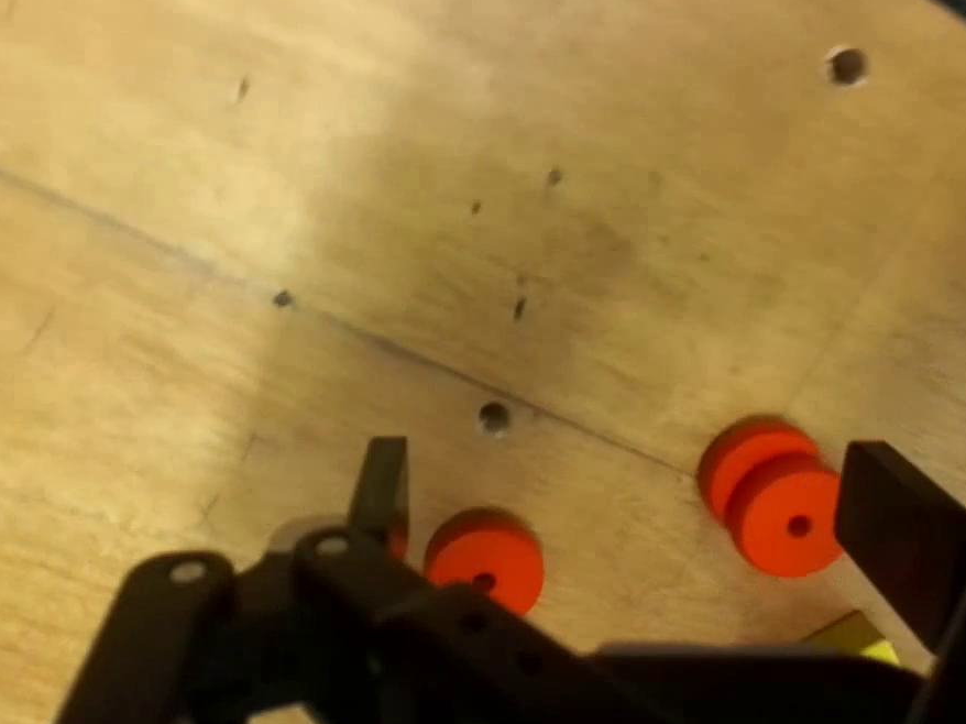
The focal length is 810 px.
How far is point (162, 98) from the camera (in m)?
0.197
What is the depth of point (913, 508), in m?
0.134
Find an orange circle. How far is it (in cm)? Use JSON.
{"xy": [484, 547], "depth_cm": 23.9}
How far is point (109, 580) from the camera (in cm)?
24.2
